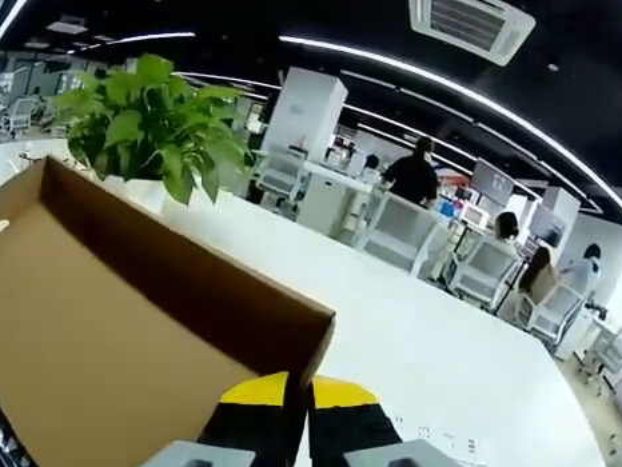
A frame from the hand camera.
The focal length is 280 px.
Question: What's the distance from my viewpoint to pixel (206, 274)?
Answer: 5.4 inches

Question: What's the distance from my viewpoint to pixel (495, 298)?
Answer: 79.3 inches

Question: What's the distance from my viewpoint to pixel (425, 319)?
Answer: 22.7 inches

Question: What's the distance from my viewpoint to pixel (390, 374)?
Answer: 14.4 inches

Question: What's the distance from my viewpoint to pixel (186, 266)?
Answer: 5.5 inches

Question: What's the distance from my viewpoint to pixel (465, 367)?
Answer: 17.1 inches

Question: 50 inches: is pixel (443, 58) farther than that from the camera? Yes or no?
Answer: Yes

